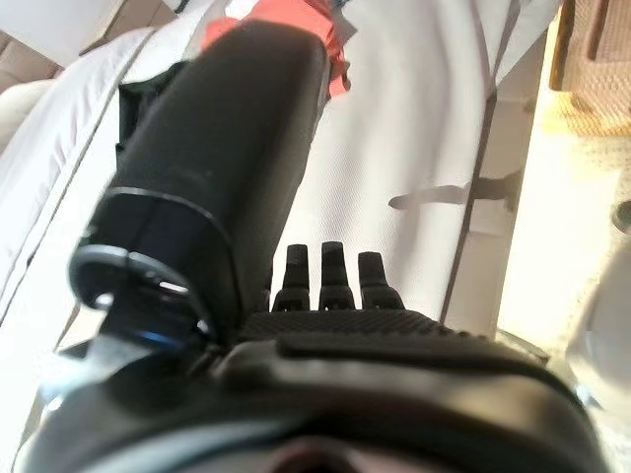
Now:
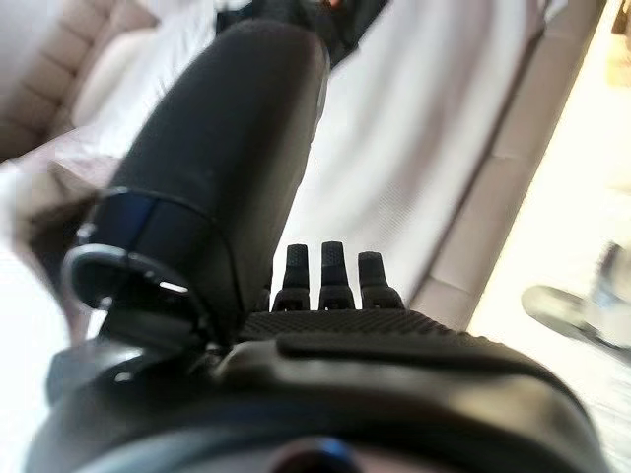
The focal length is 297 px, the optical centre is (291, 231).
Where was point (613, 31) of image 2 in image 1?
[552, 87]
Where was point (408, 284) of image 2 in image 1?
hidden
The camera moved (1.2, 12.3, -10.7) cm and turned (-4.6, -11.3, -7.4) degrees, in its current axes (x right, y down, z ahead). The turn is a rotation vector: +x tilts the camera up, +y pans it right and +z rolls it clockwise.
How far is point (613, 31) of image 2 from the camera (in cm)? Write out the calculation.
Match in image 1: (552, 87)
Lens distortion: too large to triangulate
Depth by eye ~ 51.9 cm
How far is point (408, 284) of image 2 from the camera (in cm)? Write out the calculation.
Match in image 1: hidden, so can't triangulate
Depth by eye ~ 47.8 cm
